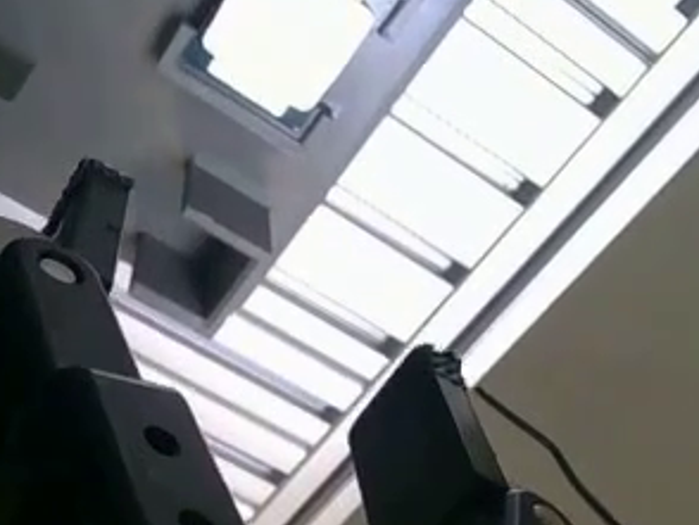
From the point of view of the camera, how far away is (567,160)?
1.149 feet

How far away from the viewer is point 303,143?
31.3 centimetres

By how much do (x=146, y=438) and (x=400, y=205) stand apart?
27.1cm

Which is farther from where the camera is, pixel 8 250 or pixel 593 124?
pixel 593 124

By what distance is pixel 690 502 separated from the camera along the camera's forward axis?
152.3 cm

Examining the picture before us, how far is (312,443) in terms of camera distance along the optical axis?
39.5 centimetres

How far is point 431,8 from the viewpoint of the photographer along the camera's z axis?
12.14 inches

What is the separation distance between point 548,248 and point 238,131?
0.421 feet

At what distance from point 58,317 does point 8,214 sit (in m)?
0.249

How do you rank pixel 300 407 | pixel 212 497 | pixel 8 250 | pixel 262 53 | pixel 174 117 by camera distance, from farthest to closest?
pixel 300 407 > pixel 174 117 > pixel 262 53 > pixel 8 250 > pixel 212 497

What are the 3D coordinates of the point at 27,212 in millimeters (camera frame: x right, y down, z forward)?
(-115, -18, 327)

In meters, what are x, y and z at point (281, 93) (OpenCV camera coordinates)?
(-0.022, -0.053, 0.301)

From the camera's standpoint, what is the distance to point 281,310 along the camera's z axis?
36.3 cm

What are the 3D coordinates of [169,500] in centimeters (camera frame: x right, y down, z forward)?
(-1.5, 2.0, 7.5)

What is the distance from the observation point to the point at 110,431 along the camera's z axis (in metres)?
0.079

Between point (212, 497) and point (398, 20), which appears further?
point (398, 20)

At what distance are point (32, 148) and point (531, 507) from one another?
24.5 cm

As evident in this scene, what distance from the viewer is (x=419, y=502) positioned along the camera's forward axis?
130mm

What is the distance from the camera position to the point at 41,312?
95mm

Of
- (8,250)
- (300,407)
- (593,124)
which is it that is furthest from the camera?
(300,407)

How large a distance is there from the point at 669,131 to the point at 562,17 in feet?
0.190

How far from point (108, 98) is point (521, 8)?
139 mm

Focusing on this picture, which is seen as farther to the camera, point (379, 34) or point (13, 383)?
point (379, 34)
